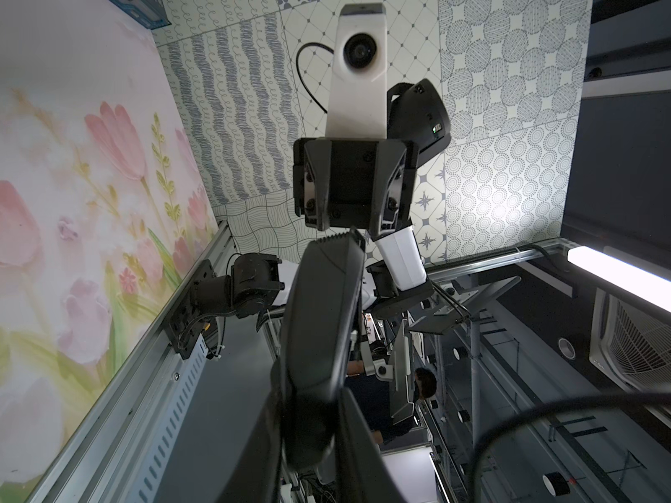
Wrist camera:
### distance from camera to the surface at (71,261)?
around 9.9 inches

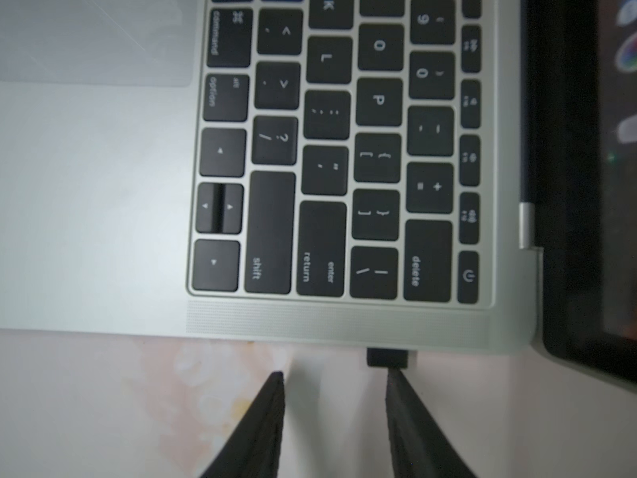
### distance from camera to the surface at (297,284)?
around 3.7 inches

